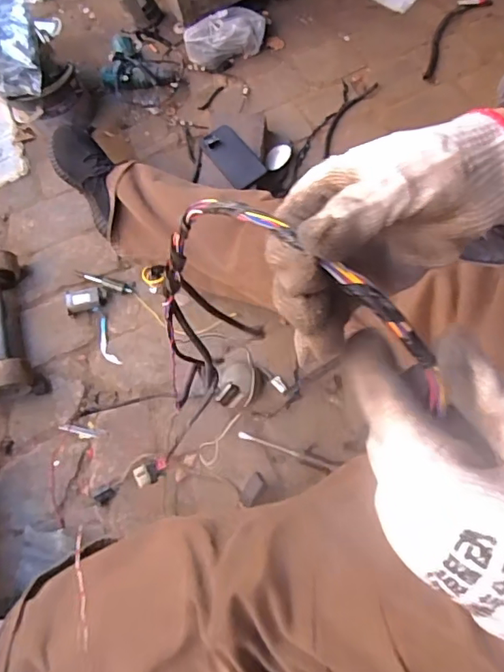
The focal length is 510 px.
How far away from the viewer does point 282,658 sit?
587 millimetres

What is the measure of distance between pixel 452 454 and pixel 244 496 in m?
0.67

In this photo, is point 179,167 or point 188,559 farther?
point 179,167

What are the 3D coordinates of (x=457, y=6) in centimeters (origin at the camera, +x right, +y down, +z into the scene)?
(50.3, -79.5, 108.1)

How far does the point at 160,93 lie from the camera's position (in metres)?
1.05

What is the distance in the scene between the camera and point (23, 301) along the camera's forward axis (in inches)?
38.70

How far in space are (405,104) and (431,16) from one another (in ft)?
0.95

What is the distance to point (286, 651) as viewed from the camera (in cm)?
58.3

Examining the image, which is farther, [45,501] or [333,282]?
[45,501]

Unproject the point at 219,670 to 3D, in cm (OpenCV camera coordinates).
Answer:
(-3.3, 30.7, 62.9)

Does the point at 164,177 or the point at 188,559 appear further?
the point at 164,177

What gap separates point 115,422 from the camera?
3.065ft

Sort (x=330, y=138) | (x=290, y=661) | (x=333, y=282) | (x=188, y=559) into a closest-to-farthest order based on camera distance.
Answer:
(x=333, y=282), (x=290, y=661), (x=188, y=559), (x=330, y=138)

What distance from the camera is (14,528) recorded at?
910 millimetres

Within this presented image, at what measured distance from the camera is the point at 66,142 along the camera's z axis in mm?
888

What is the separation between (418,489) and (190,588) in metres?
0.48

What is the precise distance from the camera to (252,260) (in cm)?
72.9

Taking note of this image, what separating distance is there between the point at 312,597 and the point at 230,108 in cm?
88.3

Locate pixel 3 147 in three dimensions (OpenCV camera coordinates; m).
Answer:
(-0.554, -0.422, 1.063)

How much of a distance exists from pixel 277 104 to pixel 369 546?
86.8 centimetres

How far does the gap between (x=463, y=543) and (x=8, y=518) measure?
0.86 metres

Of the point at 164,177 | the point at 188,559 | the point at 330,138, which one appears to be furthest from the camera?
the point at 330,138

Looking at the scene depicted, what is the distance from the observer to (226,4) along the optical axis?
1049 millimetres
